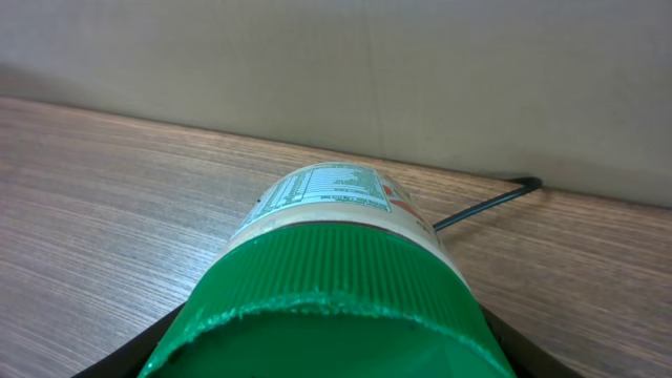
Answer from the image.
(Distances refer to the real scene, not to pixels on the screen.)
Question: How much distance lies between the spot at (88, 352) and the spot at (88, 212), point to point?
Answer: 13.1cm

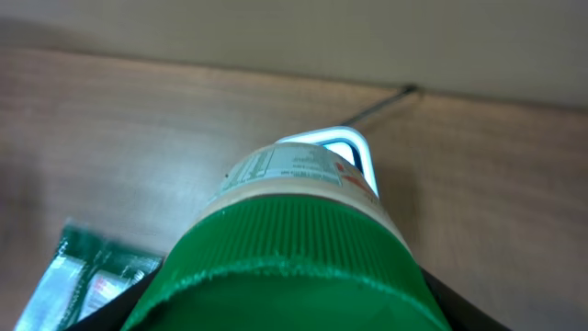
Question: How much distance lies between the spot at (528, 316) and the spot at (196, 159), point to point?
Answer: 36.4cm

